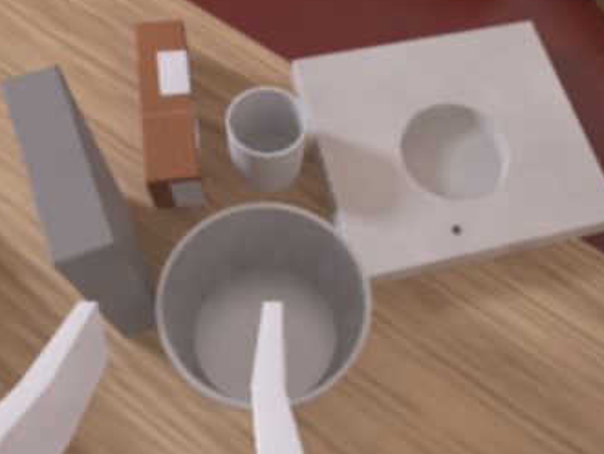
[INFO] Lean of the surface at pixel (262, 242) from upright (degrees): 7°
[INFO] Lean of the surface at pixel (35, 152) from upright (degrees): 90°
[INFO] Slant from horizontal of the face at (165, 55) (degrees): 0°
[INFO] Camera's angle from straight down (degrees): 23°
